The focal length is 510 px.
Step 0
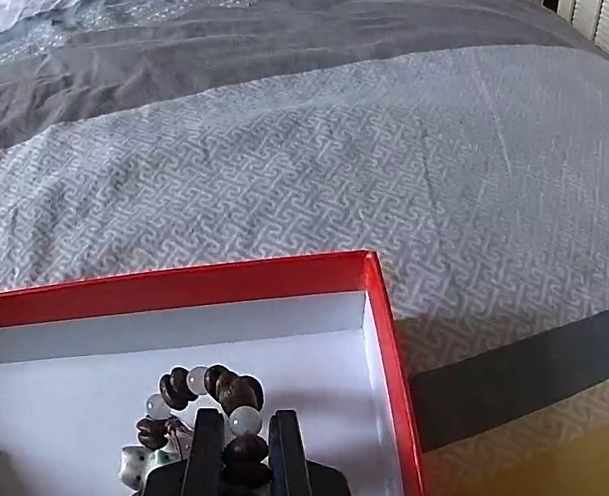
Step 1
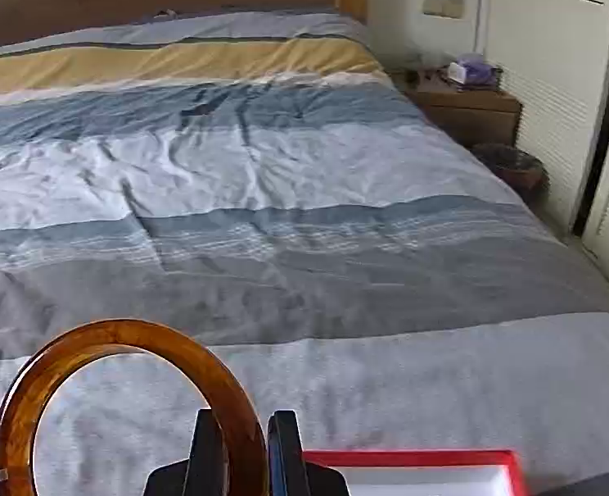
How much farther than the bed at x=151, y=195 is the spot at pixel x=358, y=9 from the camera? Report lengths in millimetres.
About 995 millimeters
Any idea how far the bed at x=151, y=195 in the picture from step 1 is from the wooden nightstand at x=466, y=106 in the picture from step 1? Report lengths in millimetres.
About 1270 millimeters
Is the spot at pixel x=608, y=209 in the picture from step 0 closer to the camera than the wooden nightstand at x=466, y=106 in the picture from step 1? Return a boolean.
True
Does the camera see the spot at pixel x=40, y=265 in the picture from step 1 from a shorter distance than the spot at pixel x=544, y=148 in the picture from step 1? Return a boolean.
True
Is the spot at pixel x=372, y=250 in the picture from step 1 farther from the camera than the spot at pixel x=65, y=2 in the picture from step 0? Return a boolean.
True
